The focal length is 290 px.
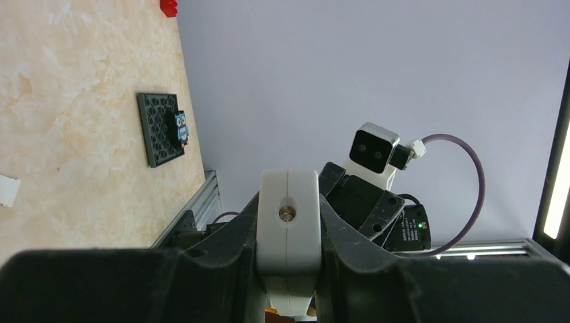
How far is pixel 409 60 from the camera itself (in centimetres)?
72.0

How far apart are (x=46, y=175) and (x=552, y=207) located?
1.104m

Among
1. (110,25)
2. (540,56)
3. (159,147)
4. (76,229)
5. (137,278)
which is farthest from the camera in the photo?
(540,56)

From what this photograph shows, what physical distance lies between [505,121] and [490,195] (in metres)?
0.216

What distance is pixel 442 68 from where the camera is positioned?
723 mm

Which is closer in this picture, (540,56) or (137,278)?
(137,278)

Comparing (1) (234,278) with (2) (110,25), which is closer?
(1) (234,278)

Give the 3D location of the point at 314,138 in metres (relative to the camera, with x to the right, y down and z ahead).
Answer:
(0.069, -0.062, 0.798)

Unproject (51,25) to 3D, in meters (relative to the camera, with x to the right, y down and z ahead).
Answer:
(-0.269, -0.153, 0.324)

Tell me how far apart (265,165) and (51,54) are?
56.2cm

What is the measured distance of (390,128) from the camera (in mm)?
780

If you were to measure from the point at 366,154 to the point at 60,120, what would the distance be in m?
0.346

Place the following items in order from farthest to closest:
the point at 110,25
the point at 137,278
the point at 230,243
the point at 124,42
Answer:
the point at 124,42, the point at 110,25, the point at 230,243, the point at 137,278

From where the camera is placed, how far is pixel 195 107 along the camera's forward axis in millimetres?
780

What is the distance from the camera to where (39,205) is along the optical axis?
296mm

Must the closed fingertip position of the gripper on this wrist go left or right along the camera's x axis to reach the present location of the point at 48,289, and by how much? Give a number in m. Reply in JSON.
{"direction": "left", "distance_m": 0.026}

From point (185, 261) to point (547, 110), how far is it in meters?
0.994

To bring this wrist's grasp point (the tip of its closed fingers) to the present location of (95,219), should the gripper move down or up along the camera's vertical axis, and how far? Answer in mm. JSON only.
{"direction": "down", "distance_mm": 55}

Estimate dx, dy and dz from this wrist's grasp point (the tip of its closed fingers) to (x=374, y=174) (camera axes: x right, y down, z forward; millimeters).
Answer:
(91, -5, 162)

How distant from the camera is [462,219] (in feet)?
2.829

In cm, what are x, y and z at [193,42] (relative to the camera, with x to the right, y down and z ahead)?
(-24.1, -29.9, 72.5)

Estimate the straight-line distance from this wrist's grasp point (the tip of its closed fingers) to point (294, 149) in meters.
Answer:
0.663

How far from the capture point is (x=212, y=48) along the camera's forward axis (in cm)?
72.9

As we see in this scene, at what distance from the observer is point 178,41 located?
2.162 ft

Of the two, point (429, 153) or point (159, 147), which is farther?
point (429, 153)

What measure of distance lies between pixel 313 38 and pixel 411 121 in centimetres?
33.4

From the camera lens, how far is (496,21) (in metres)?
0.683
